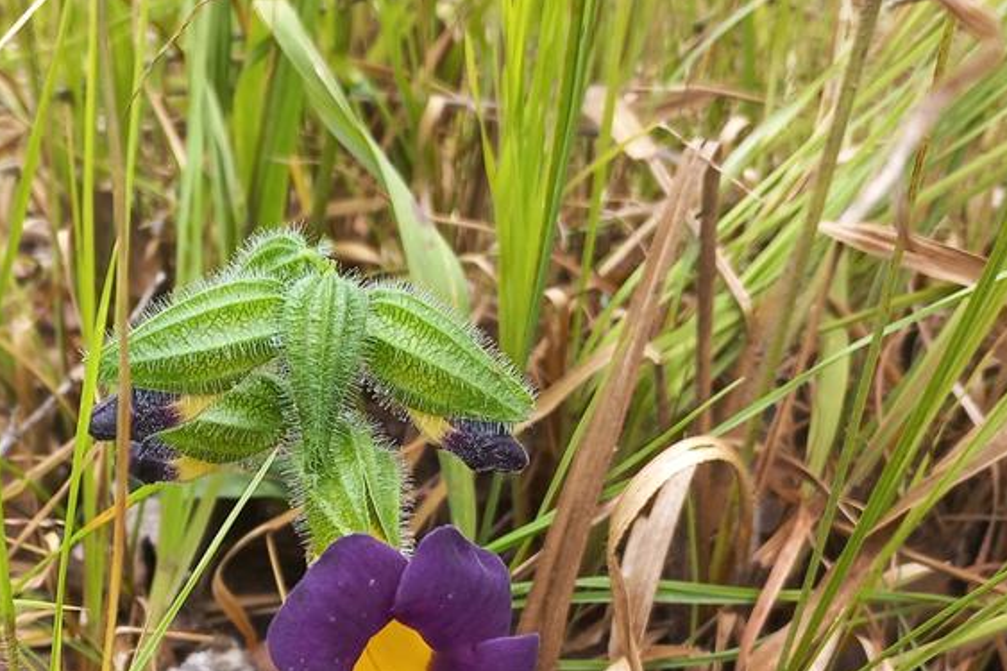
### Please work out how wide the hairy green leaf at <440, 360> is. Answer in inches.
0.6 in

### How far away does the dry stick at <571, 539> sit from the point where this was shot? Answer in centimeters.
30.0 cm

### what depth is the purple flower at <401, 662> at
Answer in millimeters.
288 mm

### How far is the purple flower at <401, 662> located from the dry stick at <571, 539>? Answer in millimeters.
35 mm

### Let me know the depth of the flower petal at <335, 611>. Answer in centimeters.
26.7 cm

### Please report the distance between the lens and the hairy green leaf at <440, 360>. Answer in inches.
11.5 in

